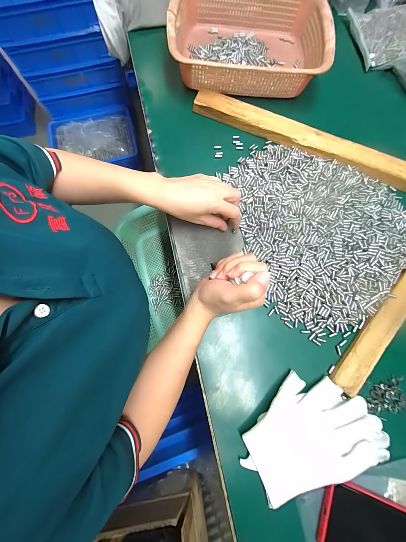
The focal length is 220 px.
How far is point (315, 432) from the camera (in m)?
0.276
